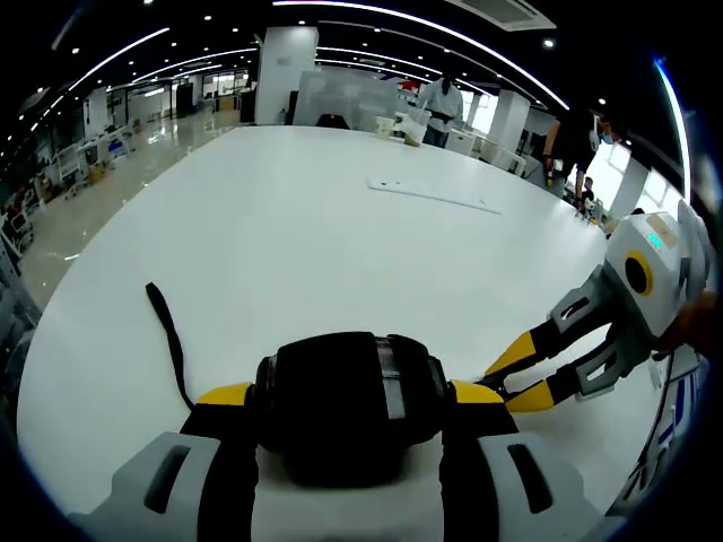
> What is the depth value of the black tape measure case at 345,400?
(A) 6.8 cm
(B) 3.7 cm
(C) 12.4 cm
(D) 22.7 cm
A
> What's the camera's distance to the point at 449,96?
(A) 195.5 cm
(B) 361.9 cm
A
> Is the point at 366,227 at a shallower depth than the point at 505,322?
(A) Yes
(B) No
B
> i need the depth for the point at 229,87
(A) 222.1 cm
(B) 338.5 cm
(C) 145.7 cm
B
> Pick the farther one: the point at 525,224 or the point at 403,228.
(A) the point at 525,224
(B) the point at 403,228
A
